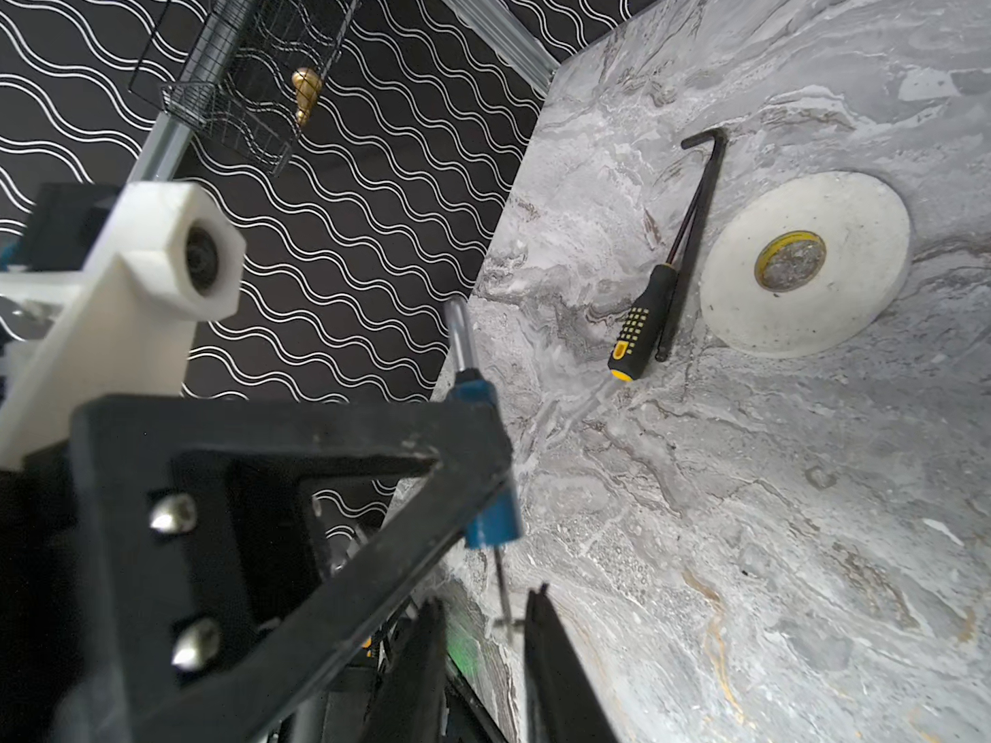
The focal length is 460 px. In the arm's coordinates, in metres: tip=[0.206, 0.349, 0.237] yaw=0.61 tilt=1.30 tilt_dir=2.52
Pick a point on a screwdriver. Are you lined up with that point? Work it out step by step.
Screwdriver: at (496, 526)
Where the gripper would land if lowered straight down: (480, 621)
Offset right in the picture ≈ 0.007 m
Offset up in the picture ≈ 0.016 m
Picture right, in the arm's axes = (cos(yaw), sin(yaw)) = (cos(0.61), sin(0.61)) = (0.820, 0.573)
Picture up, in the arm's axes = (-sin(yaw), cos(yaw)) = (-0.573, 0.820)
Move = offset right × picture right + offset up × picture up = 0.007 × (0.820, 0.573) + 0.016 × (-0.573, 0.820) = (-0.003, 0.017) m
Goal = tip + move = (0.206, 0.349) + (-0.003, 0.017) = (0.203, 0.366) m
Length of the move = √((-0.003)² + 0.017²) = 0.017 m
Lined up (within 0.02 m)? 0.017 < 0.02, so yes
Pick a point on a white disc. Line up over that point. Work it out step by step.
White disc: at (804, 271)
Where the gripper would land if lowered straight down: (480, 621)
Offset right in the picture ≈ 0.064 m
Offset up in the picture ≈ 0.203 m
Picture right, in the arm's axes = (cos(yaw), sin(yaw)) = (cos(0.61), sin(0.61)) = (0.820, 0.573)
Picture up, in the arm's axes = (-sin(yaw), cos(yaw)) = (-0.573, 0.820)
Move = offset right × picture right + offset up × picture up = 0.064 × (0.820, 0.573) + 0.203 × (-0.573, 0.820) = (-0.064, 0.203) m
Goal = tip + move = (0.206, 0.349) + (-0.064, 0.203) = (0.142, 0.552) m
Length of the move = √((-0.064)² + 0.203²) = 0.213 m
Lined up before the move (within 0.02 m)? 0.213 ≥ 0.02, so no
